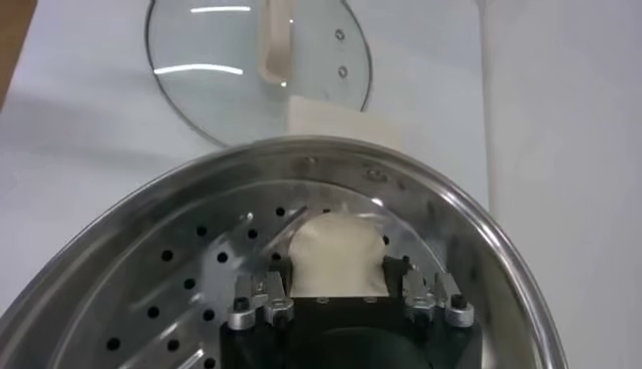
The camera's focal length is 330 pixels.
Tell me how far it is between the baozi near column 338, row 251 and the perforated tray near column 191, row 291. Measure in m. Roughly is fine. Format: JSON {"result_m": 0.11}
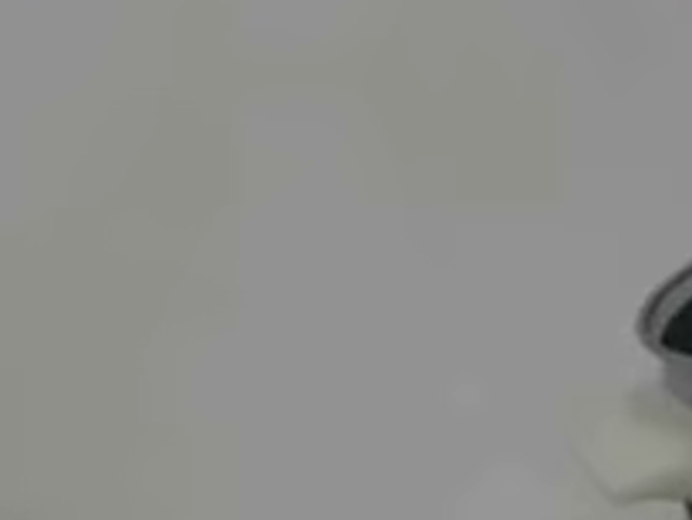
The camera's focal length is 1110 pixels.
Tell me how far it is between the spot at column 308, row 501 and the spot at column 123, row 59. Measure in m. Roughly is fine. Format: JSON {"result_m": 0.31}
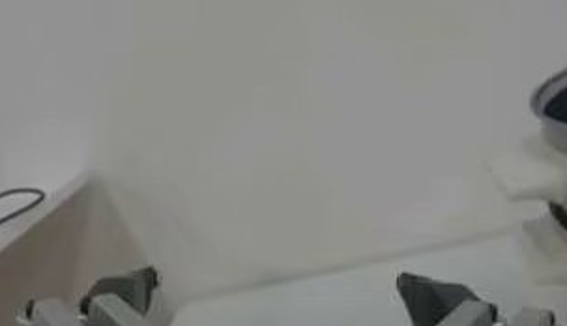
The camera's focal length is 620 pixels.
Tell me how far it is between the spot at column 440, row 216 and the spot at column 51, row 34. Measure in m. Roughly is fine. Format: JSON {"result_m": 0.53}
